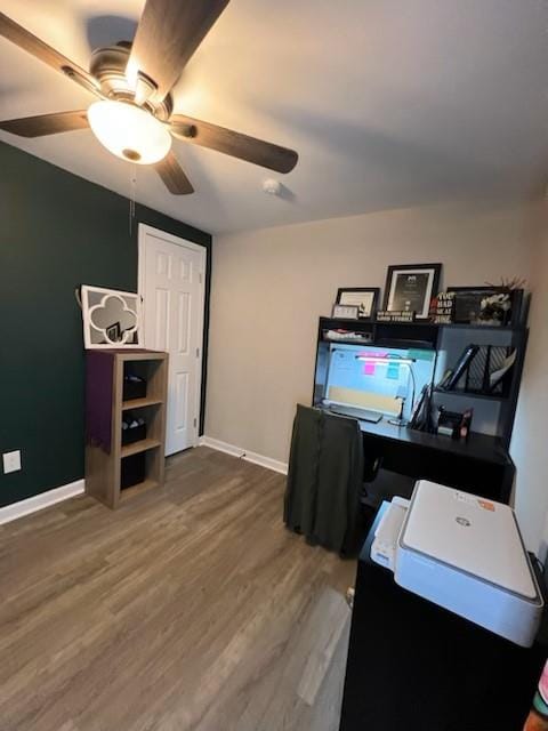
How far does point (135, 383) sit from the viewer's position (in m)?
2.40

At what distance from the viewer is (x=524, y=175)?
169 centimetres

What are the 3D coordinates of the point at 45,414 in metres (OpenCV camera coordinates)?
(-1.61, 0.34, 2.16)

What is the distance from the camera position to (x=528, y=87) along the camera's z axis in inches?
44.2

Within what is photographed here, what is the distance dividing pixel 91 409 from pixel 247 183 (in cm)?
196

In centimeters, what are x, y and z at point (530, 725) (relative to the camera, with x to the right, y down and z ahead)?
(43, 61, 52)

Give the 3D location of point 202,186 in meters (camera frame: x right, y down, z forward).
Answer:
(-0.49, -1.24, 2.13)

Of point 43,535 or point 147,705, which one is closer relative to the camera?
point 147,705

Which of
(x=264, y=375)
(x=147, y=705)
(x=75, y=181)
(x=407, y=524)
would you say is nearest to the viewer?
(x=407, y=524)

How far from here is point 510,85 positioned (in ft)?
3.67

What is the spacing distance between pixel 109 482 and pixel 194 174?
7.16ft

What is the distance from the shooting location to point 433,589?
0.72 meters

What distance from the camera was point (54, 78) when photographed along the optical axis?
129 cm

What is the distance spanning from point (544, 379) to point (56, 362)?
2864 mm

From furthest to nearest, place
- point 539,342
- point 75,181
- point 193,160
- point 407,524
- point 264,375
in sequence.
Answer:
point 264,375
point 75,181
point 193,160
point 539,342
point 407,524

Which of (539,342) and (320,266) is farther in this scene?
(320,266)

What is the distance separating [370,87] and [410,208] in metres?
1.26

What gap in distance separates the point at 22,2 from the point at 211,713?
2470mm

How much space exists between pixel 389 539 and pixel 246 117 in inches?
70.5

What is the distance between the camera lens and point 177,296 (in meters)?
2.97

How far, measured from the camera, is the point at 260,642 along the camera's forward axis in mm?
1351

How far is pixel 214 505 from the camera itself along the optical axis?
2.34 m
